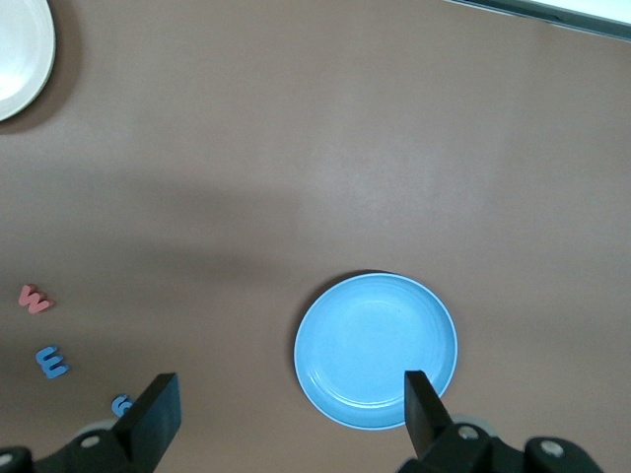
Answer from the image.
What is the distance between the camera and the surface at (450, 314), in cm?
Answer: I'd estimate 45.2cm.
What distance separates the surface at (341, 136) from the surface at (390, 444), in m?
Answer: About 0.399m, straight-line.
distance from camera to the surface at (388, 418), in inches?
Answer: Somewhere near 18.6in.
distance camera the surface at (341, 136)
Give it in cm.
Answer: 44.6cm from the camera.
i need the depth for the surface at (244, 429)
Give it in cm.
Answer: 48.5cm.
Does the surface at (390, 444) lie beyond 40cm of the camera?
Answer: Yes
